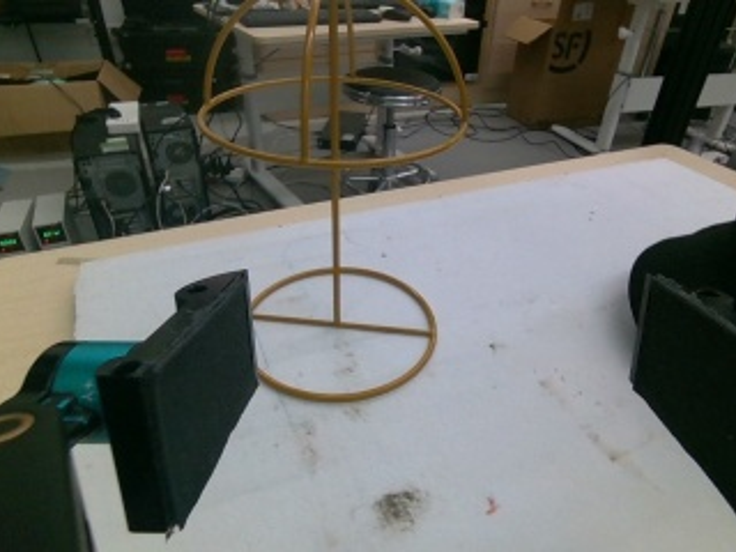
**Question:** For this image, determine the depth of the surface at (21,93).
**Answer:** The depth is 2.135 m.

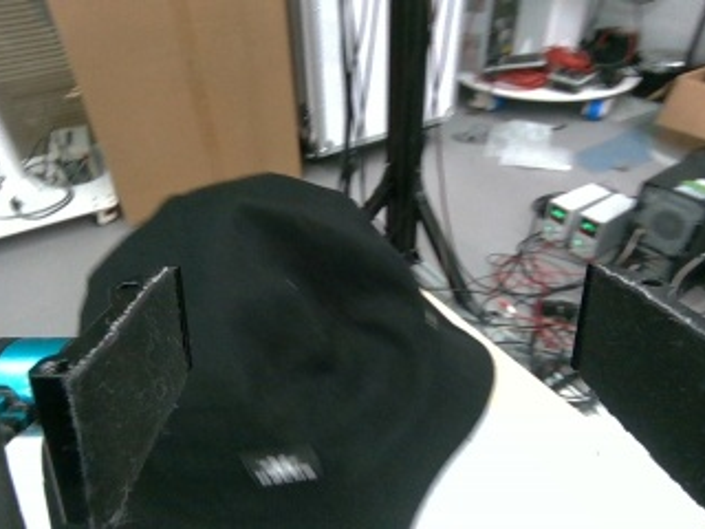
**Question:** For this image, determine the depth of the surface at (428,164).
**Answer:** The depth is 2.197 m.

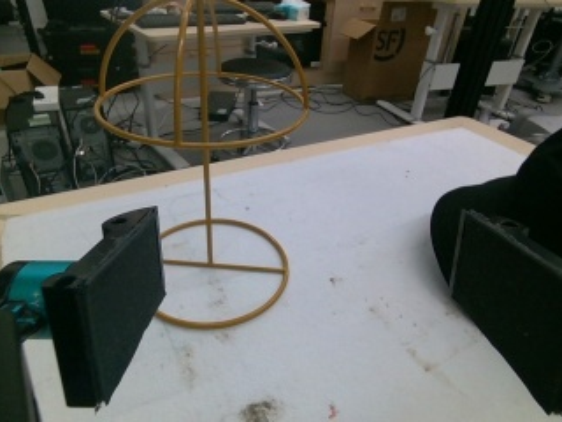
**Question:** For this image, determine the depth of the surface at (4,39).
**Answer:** The depth is 2.551 m.

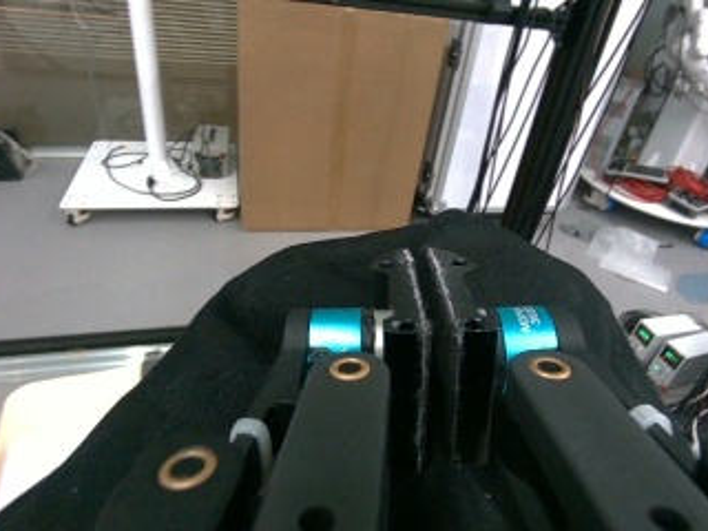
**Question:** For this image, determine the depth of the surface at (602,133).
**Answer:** The depth is 2.588 m.

